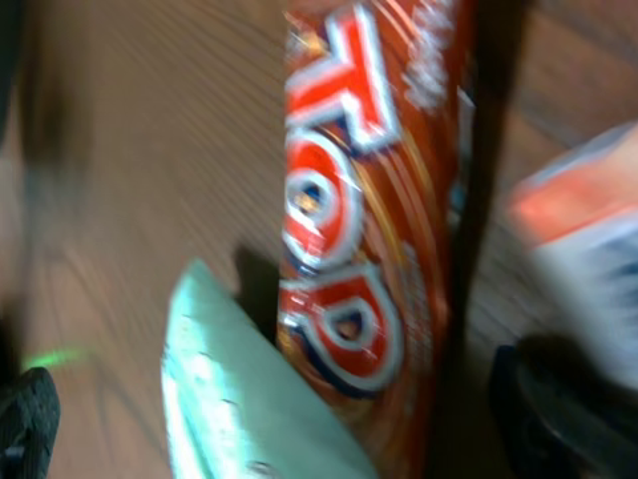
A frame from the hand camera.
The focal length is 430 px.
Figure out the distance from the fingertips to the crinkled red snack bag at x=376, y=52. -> About 3.0 in.
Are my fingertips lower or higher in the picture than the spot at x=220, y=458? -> Higher.
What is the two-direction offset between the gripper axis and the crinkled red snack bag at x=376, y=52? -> 0.9 in right, 2.7 in up.
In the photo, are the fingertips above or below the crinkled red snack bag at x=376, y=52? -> Below.
